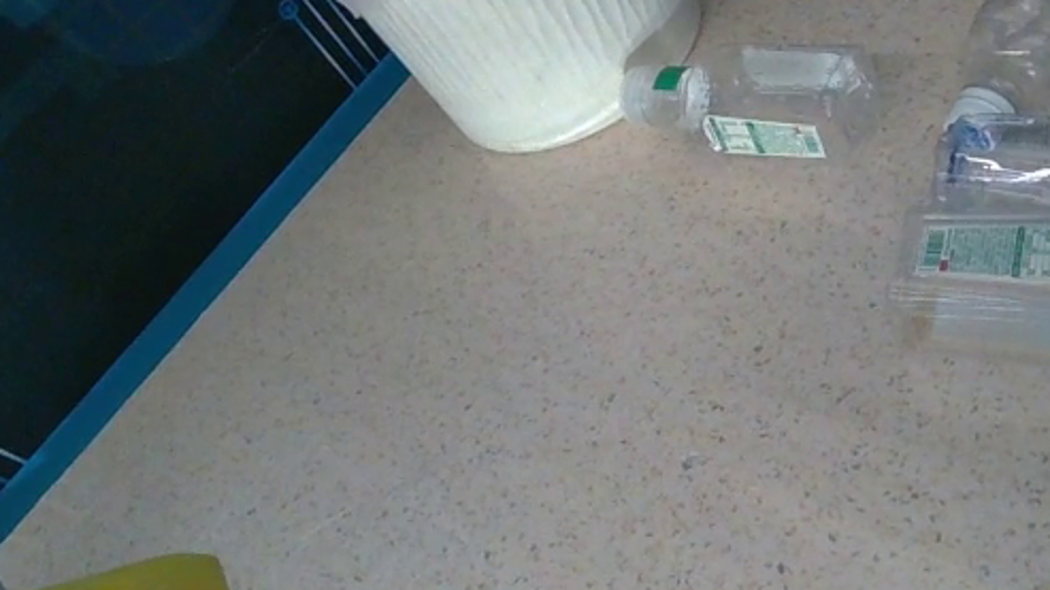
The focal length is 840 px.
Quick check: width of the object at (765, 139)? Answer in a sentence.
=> I'd estimate 64mm.
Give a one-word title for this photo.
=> Countertop
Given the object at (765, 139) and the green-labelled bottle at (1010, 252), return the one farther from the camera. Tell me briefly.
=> the object at (765, 139)
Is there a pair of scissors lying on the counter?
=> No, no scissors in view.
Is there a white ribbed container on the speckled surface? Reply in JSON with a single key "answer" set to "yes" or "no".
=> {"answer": "yes"}
